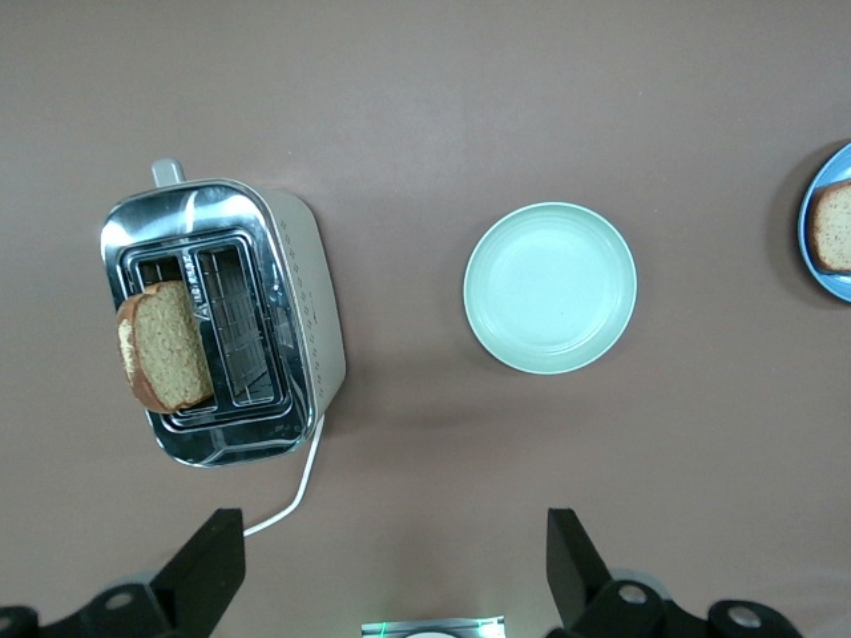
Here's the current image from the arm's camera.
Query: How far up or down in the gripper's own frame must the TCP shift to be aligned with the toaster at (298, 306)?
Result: Up 0.053 m.
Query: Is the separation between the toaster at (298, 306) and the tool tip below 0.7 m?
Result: Yes.
